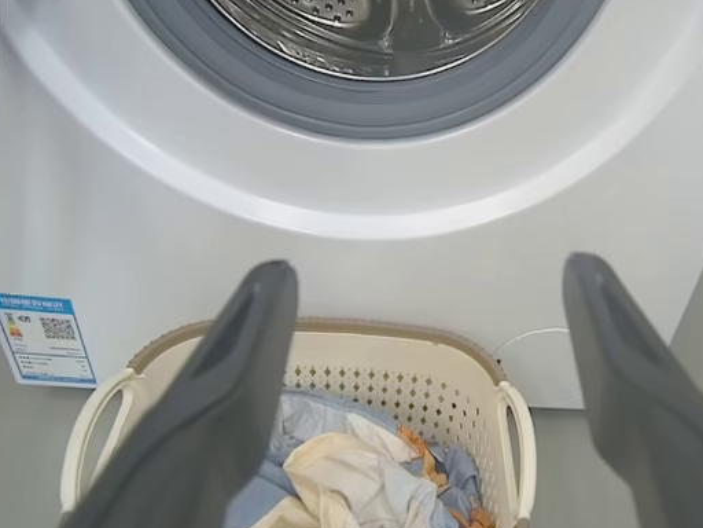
is point (x=116, y=267) further away than 0.3 metres from cam
Answer: yes
is point (x=162, y=35) further away than 0.68 metres from cam
Answer: no
is point (x=52, y=215) further away than 0.29 metres from cam
Answer: yes
is point (x=493, y=36) further away than 0.2 metres from cam
Answer: yes
is point (x=153, y=187) further away than 1 metre from cam
Answer: no
